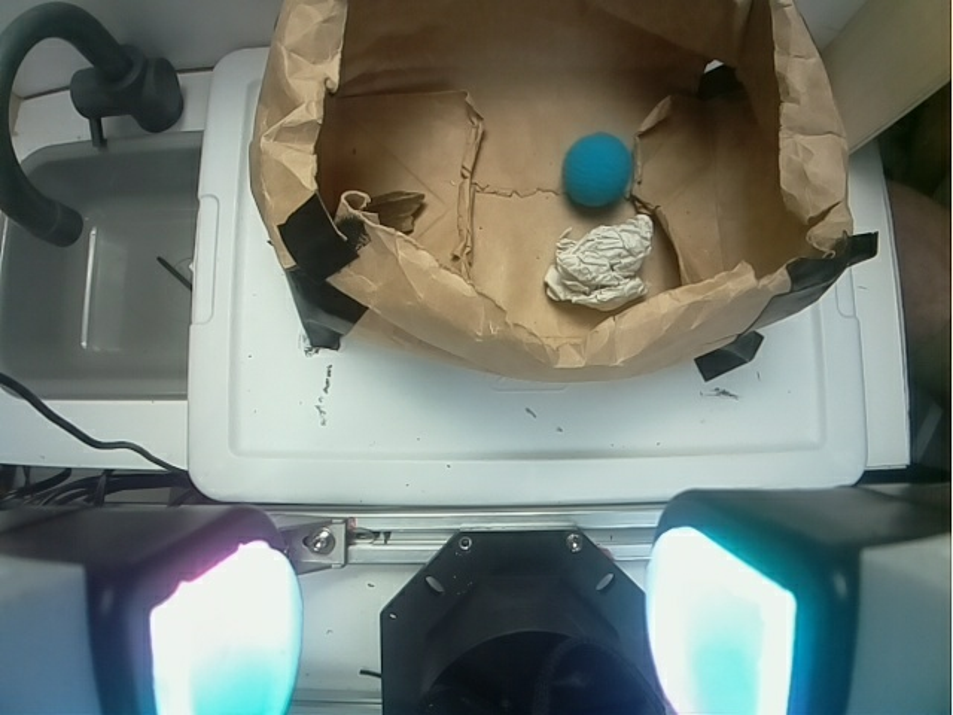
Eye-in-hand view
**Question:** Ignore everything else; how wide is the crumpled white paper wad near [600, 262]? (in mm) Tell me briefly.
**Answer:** Maybe 49 mm.

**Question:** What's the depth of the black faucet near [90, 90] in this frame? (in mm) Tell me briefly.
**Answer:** 294 mm.

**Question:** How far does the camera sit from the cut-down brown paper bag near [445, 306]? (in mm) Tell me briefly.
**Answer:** That's 173 mm.

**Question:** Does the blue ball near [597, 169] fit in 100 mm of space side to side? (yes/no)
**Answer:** Yes.

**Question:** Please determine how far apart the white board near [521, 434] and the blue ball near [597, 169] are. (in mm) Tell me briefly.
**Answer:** It comes to 157 mm.

